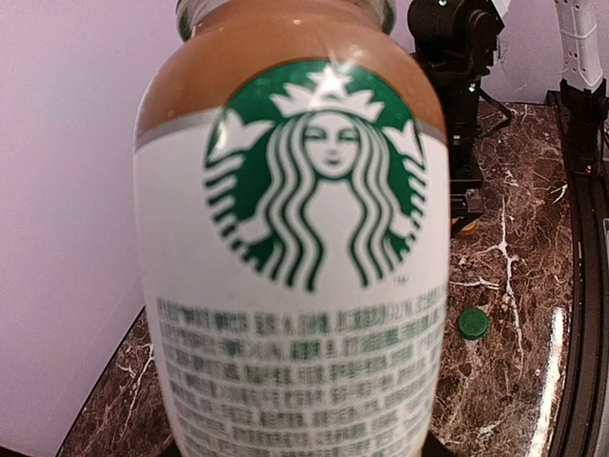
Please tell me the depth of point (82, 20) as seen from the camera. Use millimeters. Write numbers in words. Four hundred twenty-seven millimetres.
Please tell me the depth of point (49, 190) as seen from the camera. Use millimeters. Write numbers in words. Four hundred fifty millimetres.
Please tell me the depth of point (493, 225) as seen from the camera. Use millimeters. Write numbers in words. Four hundred thirty-five millimetres.
